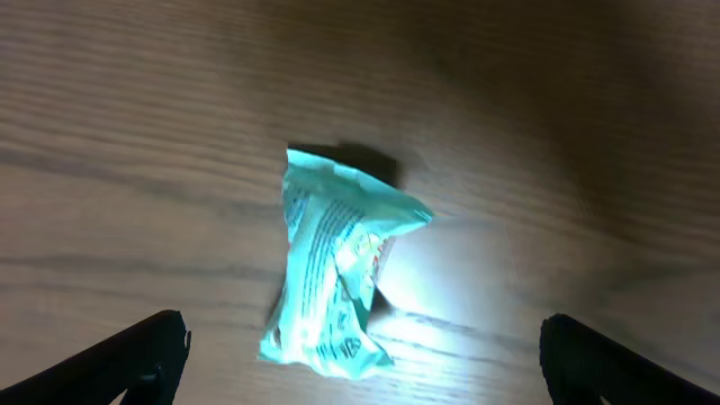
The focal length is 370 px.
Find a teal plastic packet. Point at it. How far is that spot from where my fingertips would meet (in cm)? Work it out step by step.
Where the fingertips would meet: pixel (359, 332), depth ≈ 9.5 cm
Teal plastic packet: pixel (349, 212), depth ≈ 17.0 cm
Forward = object depth - fingertip depth = 17.0 - 9.5 = 7.5 cm
Right of the fingertips ≈ -0.5 cm
Down from the fingertips ≈ -3.0 cm
Distance = sqrt(forward^2 + right^2 + down^2) = sqrt(7.5^2 + (-0.5)^2 + (-3.0)^2) = 8.1 cm
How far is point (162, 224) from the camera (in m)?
0.221
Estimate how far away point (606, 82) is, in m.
0.190
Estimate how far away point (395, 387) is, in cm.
23.7
